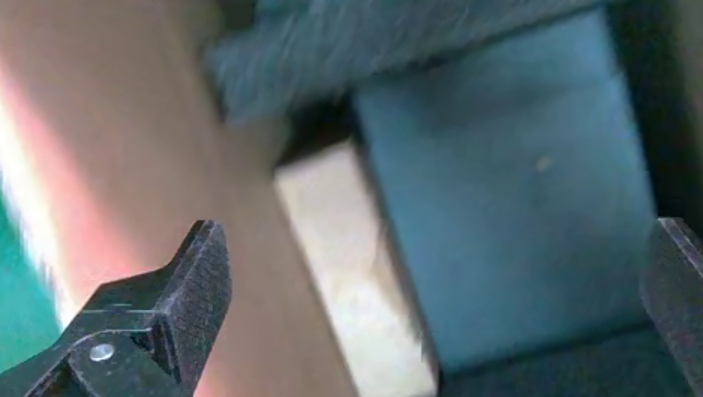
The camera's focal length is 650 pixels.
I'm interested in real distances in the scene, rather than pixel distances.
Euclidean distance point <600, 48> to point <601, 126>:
45 mm
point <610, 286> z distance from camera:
407 mm
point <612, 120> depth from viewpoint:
374 mm
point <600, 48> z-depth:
360 mm
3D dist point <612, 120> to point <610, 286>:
108 mm
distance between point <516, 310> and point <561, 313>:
29 mm
